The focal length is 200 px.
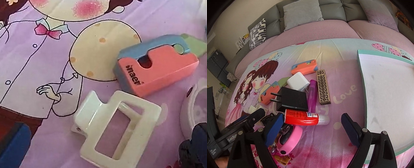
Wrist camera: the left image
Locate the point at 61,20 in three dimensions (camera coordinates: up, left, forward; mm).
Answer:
(59, 40, 175)

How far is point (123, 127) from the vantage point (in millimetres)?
142

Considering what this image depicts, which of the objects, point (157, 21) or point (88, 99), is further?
point (157, 21)

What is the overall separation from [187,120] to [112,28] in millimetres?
105

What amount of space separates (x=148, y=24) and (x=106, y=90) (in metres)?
0.083

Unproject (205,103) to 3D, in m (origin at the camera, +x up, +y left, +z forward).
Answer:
(-0.019, -0.092, 0.159)

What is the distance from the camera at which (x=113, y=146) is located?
0.444ft

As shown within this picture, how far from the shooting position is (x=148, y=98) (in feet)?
0.507

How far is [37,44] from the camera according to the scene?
16.2 centimetres

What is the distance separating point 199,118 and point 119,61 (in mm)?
85

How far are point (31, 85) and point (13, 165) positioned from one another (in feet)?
0.242

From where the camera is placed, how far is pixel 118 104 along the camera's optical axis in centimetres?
12.5

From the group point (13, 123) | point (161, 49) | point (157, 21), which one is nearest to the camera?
point (13, 123)

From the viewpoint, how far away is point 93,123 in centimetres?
11.9

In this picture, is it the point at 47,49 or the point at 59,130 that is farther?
the point at 47,49

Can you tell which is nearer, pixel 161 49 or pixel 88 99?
pixel 88 99

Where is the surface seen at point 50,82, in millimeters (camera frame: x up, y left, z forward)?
(0, 41, 149)

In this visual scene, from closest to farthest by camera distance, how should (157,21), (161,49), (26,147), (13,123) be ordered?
(26,147), (13,123), (161,49), (157,21)

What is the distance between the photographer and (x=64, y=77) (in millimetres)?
153

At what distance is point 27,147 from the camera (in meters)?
0.103

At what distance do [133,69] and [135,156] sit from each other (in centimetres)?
6.4

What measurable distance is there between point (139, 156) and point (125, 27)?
4.73 inches

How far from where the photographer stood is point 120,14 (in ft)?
0.603
